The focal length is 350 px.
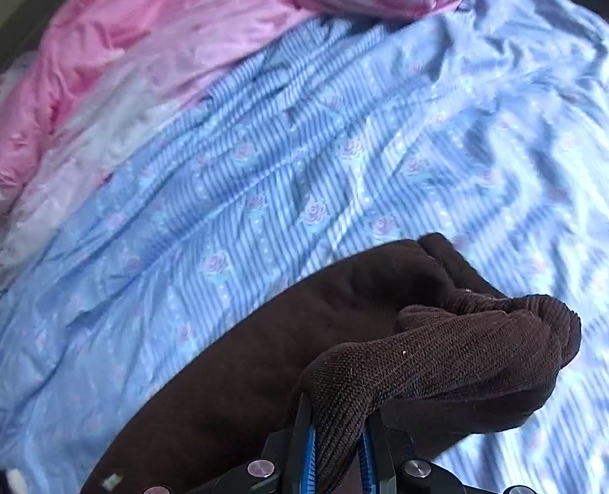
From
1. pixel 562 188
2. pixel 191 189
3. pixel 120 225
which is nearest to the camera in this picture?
pixel 562 188

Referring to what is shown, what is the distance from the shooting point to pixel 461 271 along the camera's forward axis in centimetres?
21.6

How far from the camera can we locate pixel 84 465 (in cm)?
29.6

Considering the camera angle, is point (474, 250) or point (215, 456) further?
point (474, 250)

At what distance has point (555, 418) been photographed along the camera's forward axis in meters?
0.18

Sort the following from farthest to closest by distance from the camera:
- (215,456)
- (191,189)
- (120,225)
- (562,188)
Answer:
(120,225) > (191,189) > (562,188) > (215,456)

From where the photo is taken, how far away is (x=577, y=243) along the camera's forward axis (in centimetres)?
22.2

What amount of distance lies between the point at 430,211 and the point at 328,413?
0.22 m

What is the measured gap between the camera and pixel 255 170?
0.34 m

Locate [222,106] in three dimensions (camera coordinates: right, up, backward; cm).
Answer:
(-10.5, 18.1, -40.7)

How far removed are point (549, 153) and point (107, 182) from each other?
0.50 m

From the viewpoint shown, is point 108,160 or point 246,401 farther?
point 108,160

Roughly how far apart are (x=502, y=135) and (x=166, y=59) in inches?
16.15

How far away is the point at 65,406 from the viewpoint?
13.19 inches

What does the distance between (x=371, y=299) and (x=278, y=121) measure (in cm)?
21.0

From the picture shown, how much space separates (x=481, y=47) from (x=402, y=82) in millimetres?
119

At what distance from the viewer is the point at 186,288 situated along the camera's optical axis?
31.4 centimetres

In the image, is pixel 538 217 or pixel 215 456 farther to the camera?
pixel 538 217

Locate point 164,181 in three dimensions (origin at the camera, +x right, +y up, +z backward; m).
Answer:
(-0.163, 0.081, -0.377)

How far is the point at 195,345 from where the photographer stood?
301 millimetres

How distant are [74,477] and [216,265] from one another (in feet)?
1.15

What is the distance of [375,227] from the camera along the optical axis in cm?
28.6

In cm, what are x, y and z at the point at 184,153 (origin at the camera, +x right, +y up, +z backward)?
(-14.3, 11.6, -38.7)
